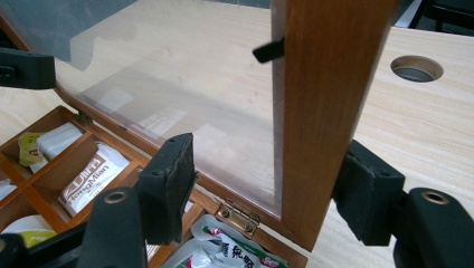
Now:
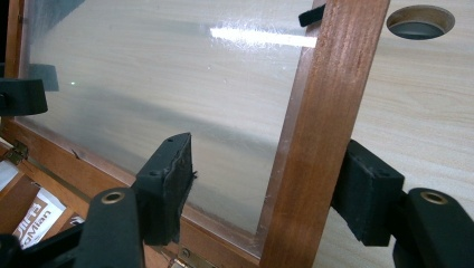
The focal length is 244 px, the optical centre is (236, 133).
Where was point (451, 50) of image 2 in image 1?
[438, 93]
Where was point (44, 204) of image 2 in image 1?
[102, 160]
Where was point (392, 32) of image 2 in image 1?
[395, 73]
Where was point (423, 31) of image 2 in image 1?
[417, 76]
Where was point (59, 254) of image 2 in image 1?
on the gripper
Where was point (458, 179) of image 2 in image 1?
[434, 185]
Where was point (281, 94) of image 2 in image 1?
hidden
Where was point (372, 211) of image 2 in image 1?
on the gripper
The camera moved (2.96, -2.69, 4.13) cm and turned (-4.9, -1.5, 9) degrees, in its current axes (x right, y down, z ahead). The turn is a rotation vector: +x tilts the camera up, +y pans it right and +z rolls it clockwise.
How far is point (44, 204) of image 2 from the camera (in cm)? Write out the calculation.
In image 1: (102, 160)
Lens distortion: small
Without the rotation = (102, 160) rotated by (4.9, 1.5, -9) degrees = (115, 159)
Shift in x = 115 − 44 = 71 px
Pixels from centre = 115 − 236 = -121 px
Depth = (focal length × move right − pixels from centre × move ahead) / shift = (244 × 2.96 − (-121) × 4.13) / 71 = (722.24 − (-499.73)) / 71 = 1221.97 / 71 = 17.2 cm
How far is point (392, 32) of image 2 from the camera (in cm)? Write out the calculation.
In image 1: (395, 73)
Lens distortion: small
Without the rotation = (395, 73) rotated by (4.9, 1.5, -9) degrees = (396, 23)
Shift in y = 23 − 32 = -9 px, too small to triangulate
Depth by eye ≈ 21.7 cm
